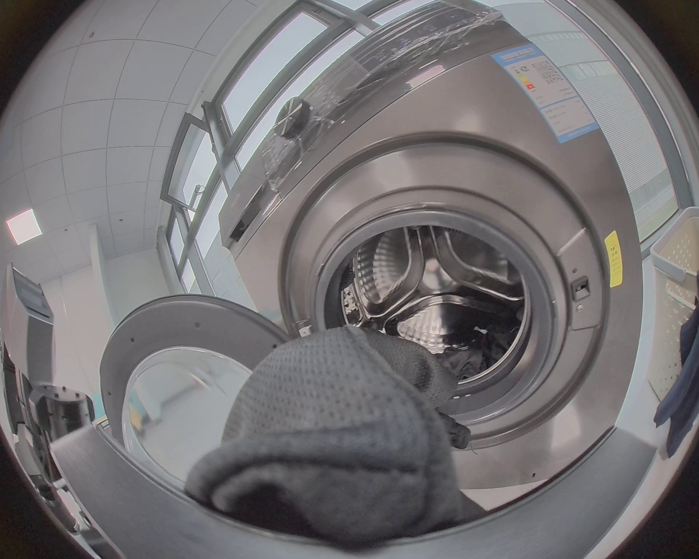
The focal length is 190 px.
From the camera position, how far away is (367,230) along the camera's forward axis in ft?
0.675

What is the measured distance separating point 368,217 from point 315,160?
0.098 meters

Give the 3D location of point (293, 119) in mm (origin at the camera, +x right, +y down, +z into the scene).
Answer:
(-69, -197, 184)

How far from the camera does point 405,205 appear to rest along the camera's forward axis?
0.590 ft

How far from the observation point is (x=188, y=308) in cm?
23.7

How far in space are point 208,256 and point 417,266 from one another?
100.44 inches

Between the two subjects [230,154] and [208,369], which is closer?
[208,369]

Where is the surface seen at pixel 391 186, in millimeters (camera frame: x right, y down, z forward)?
(44, -98, 185)

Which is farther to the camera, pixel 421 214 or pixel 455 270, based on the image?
pixel 455 270

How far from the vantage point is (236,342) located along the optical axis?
25.8cm

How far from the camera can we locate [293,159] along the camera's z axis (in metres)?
0.213

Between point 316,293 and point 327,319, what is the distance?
1.89 inches

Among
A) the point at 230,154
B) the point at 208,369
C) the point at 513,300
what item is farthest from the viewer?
the point at 230,154

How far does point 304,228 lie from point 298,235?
0.015m

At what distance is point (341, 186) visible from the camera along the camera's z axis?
0.210 metres

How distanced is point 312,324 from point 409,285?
0.294 m

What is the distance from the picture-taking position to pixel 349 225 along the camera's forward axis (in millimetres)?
223

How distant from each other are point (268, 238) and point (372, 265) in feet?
1.105

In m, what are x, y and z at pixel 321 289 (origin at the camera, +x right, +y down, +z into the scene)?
(-0.040, 0.015, 0.266)

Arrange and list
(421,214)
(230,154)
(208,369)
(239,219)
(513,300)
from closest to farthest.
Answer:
(421,214)
(208,369)
(239,219)
(513,300)
(230,154)

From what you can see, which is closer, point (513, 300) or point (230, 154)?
point (513, 300)

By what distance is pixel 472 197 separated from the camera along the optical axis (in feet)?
0.497

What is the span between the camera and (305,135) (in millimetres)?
192
